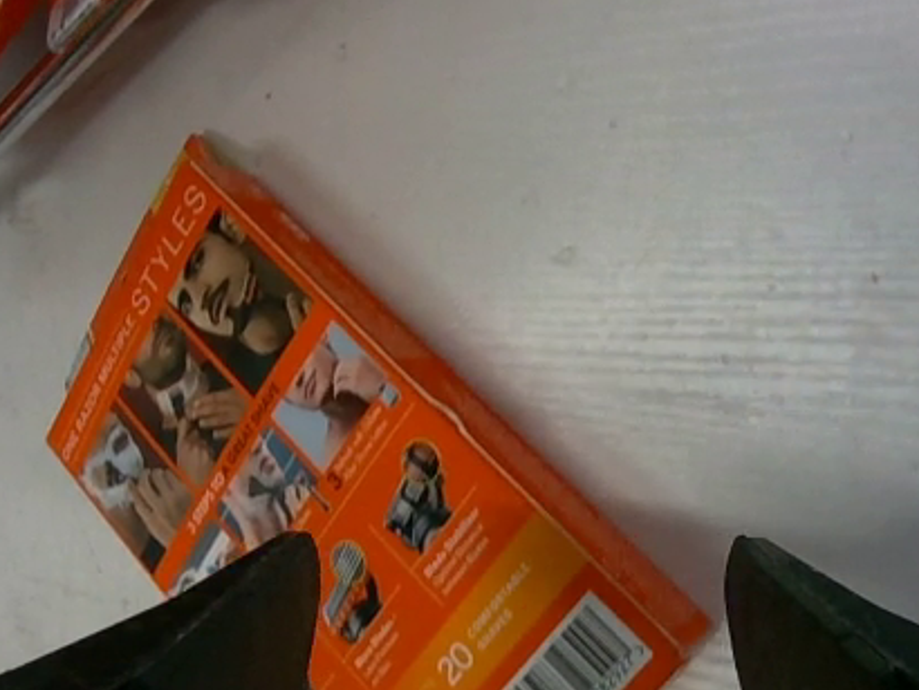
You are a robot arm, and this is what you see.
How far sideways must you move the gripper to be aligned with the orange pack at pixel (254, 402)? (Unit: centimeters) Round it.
6 centimeters left
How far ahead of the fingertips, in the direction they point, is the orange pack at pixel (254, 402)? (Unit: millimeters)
About 63 millimeters
